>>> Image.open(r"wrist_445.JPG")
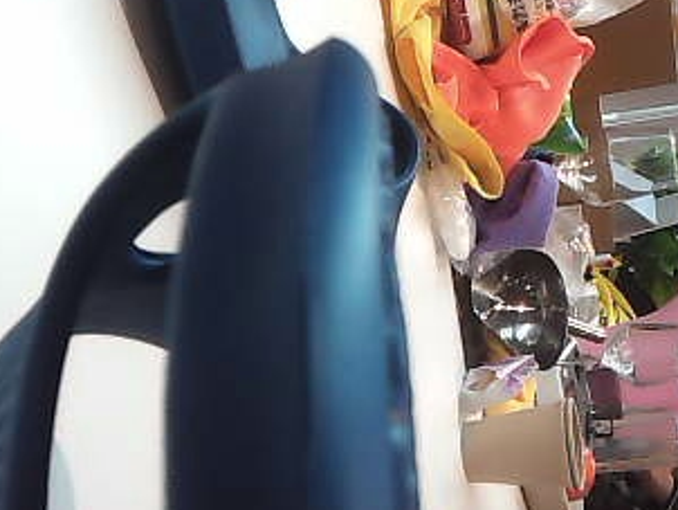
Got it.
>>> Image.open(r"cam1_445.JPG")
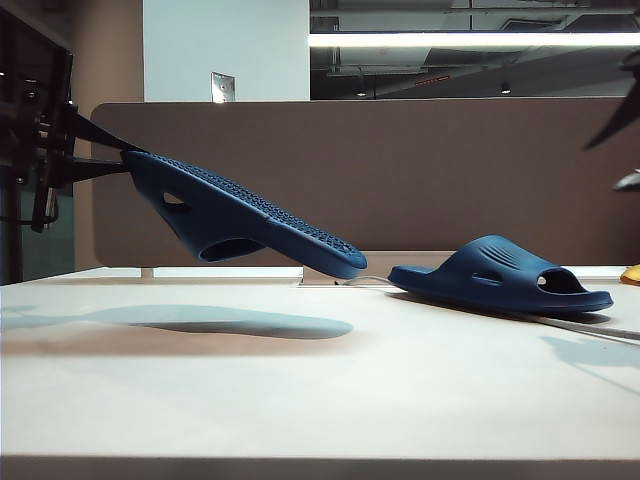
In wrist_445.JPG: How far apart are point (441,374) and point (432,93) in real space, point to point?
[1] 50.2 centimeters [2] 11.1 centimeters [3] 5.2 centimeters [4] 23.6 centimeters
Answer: 4
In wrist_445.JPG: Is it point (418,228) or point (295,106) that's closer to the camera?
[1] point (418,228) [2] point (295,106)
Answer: 2
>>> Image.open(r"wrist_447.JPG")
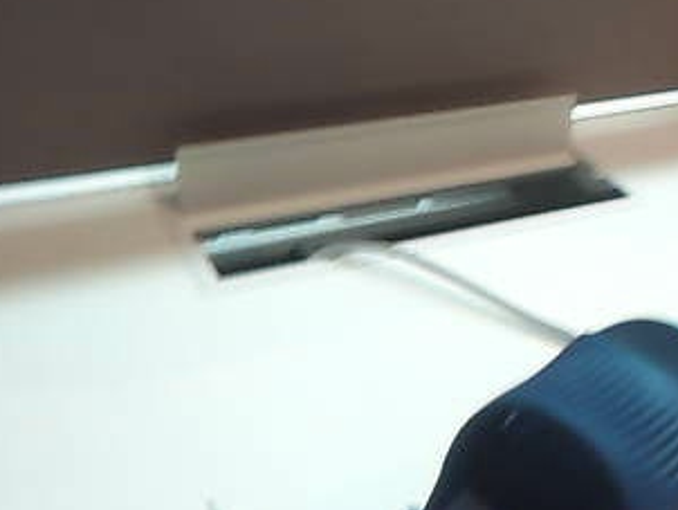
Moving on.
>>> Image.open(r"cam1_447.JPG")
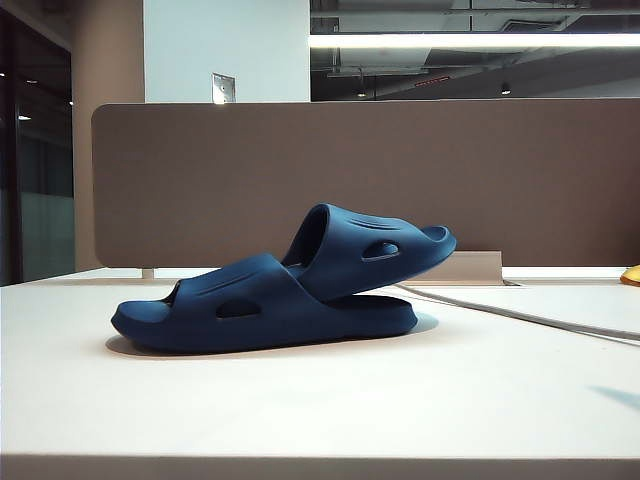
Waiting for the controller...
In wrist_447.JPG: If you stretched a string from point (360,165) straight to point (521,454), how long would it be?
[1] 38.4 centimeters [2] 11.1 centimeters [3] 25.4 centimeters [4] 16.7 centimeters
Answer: 1
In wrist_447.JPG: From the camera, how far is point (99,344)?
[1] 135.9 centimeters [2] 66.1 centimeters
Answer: 2
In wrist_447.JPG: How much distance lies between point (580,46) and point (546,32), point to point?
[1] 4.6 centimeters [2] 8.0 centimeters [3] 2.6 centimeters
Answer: 1
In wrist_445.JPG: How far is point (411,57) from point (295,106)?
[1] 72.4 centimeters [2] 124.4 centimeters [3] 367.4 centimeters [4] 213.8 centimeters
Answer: 1
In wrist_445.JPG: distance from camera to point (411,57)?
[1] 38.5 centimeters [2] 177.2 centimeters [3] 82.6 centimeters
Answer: 3
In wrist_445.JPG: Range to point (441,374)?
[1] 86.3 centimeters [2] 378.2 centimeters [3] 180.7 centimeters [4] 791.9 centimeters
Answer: 1
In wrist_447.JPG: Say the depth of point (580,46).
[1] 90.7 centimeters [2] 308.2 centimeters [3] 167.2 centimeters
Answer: 1
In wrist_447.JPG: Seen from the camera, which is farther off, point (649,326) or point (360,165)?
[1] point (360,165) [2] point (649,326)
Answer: 1
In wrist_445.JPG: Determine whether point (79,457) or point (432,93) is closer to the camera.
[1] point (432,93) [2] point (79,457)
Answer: 2
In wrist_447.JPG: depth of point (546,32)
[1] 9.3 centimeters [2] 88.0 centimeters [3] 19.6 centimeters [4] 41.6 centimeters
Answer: 2
